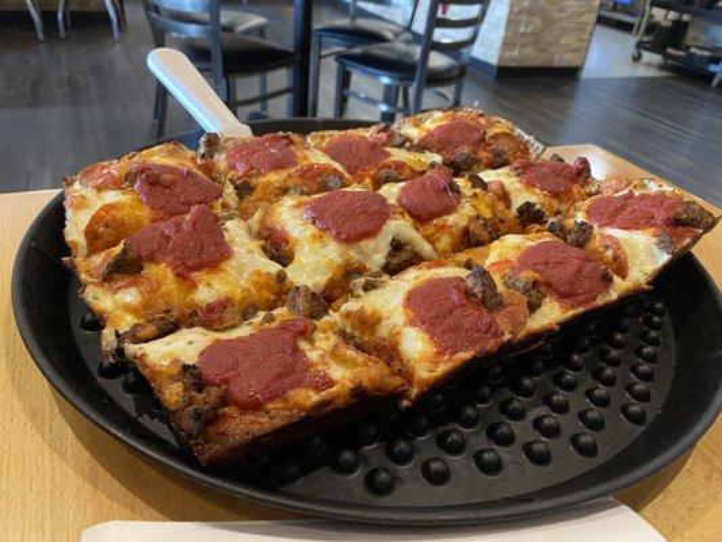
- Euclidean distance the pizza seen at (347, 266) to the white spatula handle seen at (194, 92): 18.3 cm
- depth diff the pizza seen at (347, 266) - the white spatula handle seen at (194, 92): -10.5 cm
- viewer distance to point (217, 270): 42.4 cm
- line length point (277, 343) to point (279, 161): 16.4 cm
